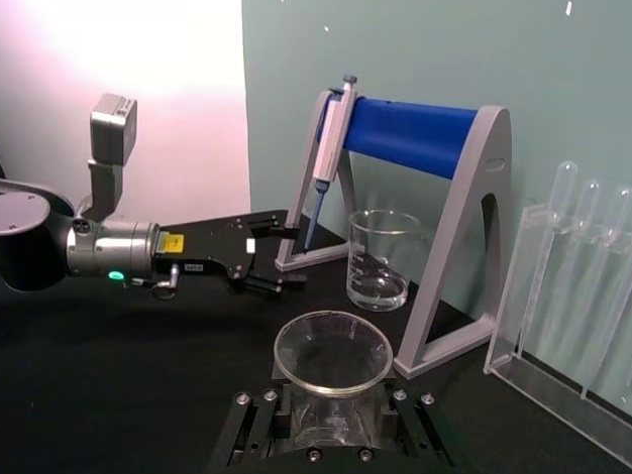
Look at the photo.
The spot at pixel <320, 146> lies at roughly 52.5 cm from the camera.
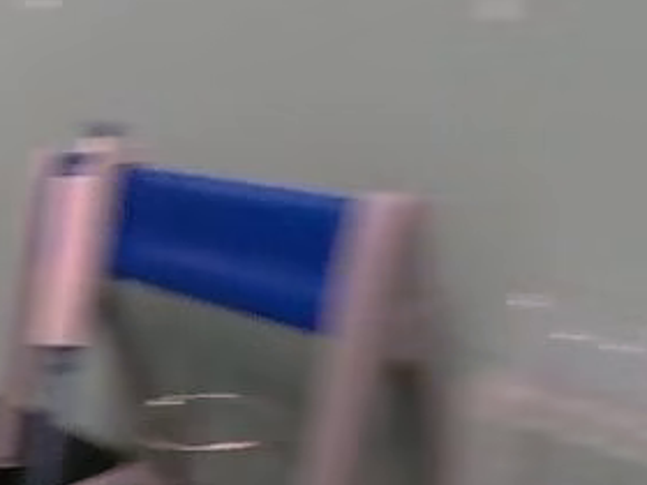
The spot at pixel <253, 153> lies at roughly 60.7 cm from the camera.
